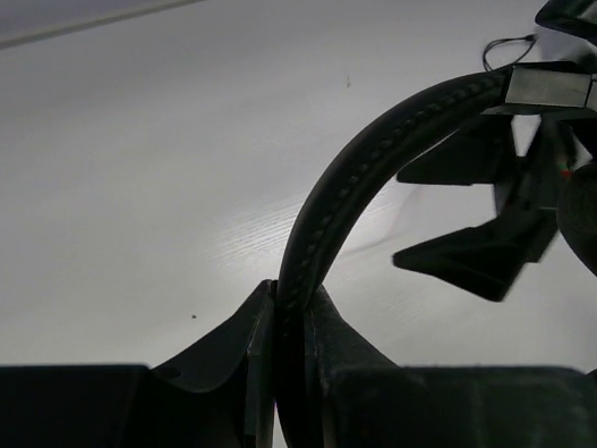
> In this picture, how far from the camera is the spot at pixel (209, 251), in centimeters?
From the viewpoint of this photo, the spot at pixel (209, 251) is 51.7 centimeters away.
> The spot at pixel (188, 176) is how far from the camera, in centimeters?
The estimated depth of the spot at pixel (188, 176) from the camera is 54.2 centimeters.
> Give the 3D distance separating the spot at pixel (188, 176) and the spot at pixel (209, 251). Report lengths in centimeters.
The distance from the spot at pixel (188, 176) to the spot at pixel (209, 251) is 9.7 centimeters.
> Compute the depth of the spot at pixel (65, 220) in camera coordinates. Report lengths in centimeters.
The range from the camera to the spot at pixel (65, 220) is 50.1 centimeters.
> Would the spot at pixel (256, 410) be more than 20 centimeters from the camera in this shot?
Nope.
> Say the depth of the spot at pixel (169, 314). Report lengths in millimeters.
Looking through the camera, the spot at pixel (169, 314) is about 487 millimeters away.
